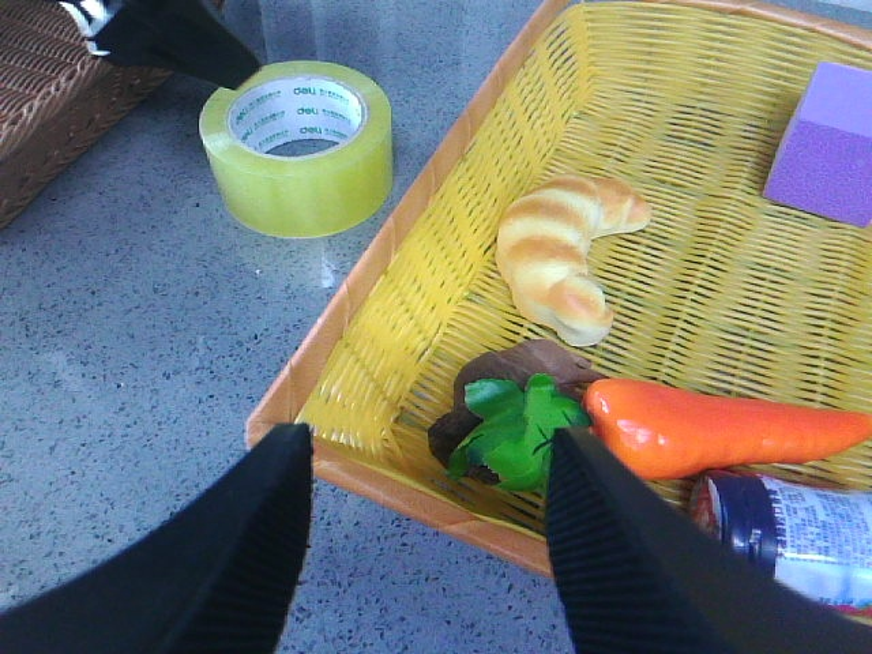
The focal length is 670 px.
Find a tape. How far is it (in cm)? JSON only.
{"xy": [293, 179], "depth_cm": 36.7}
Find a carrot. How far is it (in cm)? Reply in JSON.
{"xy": [709, 427], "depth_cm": 27.2}
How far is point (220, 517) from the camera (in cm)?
8.1
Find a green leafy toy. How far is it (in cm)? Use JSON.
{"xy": [511, 429], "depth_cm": 24.7}
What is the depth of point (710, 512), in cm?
25.7
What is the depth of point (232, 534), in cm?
7.7
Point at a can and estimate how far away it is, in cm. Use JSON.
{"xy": [790, 533], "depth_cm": 23.9}
